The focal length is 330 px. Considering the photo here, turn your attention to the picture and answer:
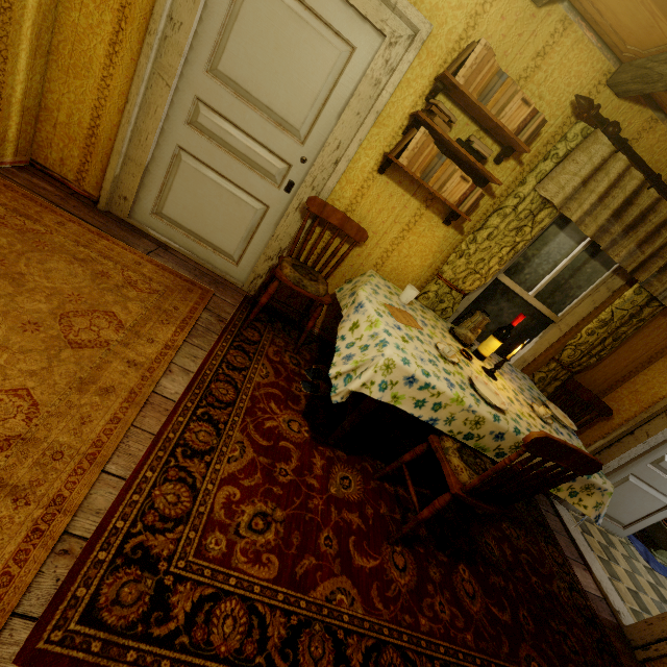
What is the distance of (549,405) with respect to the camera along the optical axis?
2838mm

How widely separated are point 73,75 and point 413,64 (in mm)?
2364

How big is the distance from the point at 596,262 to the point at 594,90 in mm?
1350

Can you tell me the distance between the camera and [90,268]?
2.16m

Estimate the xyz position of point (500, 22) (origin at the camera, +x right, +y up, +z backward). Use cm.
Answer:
(107, 200, -214)

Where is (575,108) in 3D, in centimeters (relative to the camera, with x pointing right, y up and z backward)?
(172, 159, -236)

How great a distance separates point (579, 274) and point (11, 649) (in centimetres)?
403

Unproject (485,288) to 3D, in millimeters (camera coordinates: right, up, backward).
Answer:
(1388, 415, -3053)

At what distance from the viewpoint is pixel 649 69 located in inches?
77.6

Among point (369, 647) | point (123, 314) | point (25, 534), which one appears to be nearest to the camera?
point (25, 534)

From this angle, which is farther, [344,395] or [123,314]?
[123,314]

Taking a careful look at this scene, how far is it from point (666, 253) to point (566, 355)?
1.09 m

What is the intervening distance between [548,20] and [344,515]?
332cm

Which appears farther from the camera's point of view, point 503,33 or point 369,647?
point 503,33

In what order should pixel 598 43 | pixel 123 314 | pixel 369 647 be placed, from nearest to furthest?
pixel 369 647 → pixel 123 314 → pixel 598 43

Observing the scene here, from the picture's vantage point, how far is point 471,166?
2.48 metres

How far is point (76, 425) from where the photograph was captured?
1433mm

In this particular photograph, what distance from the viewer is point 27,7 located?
2.00 metres

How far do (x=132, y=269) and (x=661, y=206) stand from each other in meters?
3.91

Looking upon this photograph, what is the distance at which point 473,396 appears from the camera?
1.98 m

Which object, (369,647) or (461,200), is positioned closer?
(369,647)

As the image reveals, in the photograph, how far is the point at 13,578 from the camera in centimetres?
102

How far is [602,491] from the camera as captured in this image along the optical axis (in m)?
2.25
